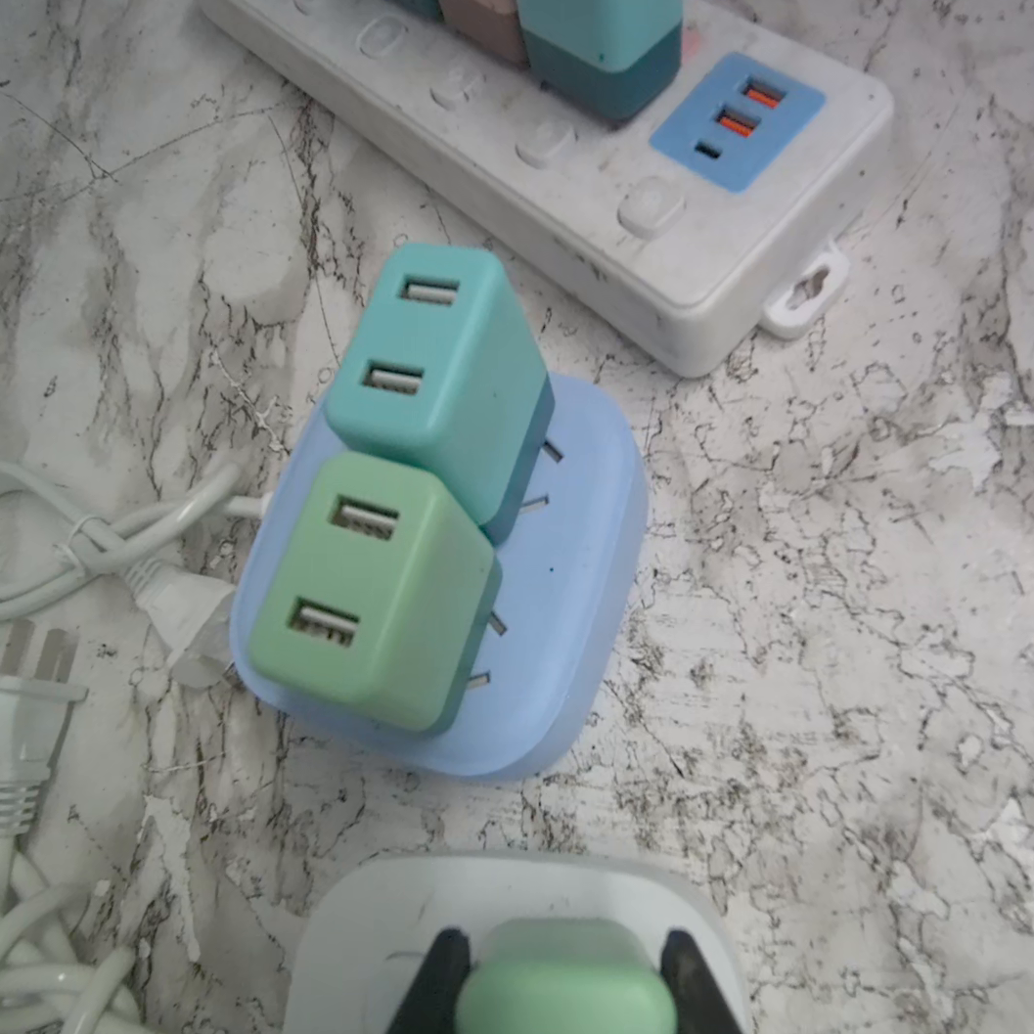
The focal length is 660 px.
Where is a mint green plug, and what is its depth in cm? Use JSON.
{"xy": [383, 590], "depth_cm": 10.6}
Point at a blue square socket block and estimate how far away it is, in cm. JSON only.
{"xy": [572, 549], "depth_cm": 14.8}
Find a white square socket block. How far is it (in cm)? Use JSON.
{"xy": [696, 264], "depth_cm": 16.1}
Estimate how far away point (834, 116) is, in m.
0.163
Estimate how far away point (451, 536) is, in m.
0.116
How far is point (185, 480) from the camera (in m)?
0.218
